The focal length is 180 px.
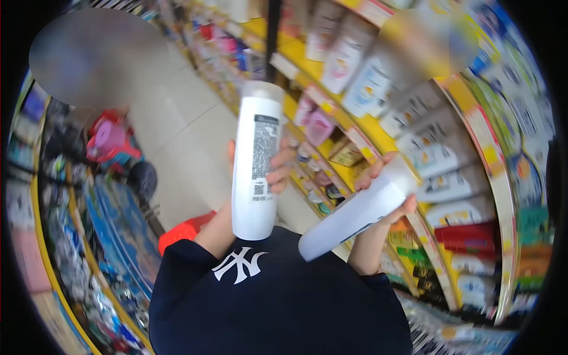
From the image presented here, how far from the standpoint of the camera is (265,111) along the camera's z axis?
0.220m

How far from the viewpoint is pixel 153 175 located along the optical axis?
125.4cm

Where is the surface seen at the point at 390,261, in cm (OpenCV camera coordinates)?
(52.1, 38.4, 69.2)

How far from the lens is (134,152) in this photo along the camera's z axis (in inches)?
52.21

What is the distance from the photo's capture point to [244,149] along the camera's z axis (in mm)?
218

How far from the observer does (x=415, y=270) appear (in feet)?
1.960

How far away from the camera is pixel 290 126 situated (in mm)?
690

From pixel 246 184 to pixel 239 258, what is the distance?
4.42 inches

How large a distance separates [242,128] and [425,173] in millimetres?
364

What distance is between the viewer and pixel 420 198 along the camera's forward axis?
0.340 metres

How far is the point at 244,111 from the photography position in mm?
213

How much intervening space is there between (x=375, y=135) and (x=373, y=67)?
0.587 feet

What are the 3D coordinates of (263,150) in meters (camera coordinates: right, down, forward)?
(-0.023, -0.038, 0.222)

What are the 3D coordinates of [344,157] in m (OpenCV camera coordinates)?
(0.208, -0.081, 0.579)

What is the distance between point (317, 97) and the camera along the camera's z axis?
42.1 centimetres
